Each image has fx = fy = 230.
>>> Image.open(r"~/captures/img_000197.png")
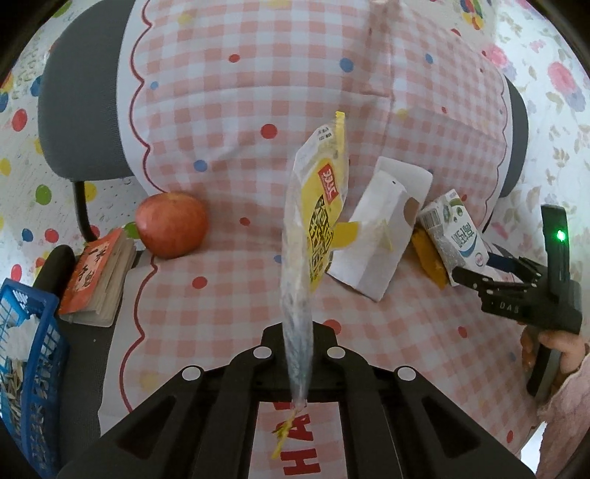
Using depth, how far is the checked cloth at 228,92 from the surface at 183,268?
approx. 17.5 centimetres
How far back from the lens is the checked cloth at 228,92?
approx. 16.0 centimetres
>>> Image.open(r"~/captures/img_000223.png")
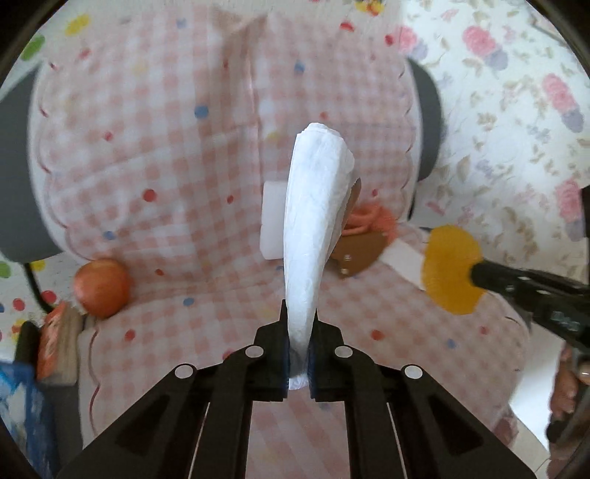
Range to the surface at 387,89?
approx. 27.4 centimetres
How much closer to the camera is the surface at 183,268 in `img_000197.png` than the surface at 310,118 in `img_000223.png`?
3.6 centimetres
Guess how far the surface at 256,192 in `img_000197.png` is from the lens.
approx. 23.8 centimetres
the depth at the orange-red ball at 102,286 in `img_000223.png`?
approx. 19.4 centimetres
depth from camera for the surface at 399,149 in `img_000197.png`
approx. 23.0 centimetres
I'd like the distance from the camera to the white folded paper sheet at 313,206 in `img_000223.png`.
approx. 9.1 centimetres
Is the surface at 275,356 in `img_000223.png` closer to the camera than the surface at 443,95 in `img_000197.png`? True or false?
true
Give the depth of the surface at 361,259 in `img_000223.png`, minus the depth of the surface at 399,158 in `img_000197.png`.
6.7 centimetres
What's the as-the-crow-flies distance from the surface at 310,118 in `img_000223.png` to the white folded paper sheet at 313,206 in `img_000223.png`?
approx. 21.0 centimetres
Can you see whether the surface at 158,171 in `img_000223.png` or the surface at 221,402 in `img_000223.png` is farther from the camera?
the surface at 158,171 in `img_000223.png`
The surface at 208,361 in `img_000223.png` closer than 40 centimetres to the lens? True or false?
true
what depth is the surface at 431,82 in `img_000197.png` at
approx. 18.1 centimetres
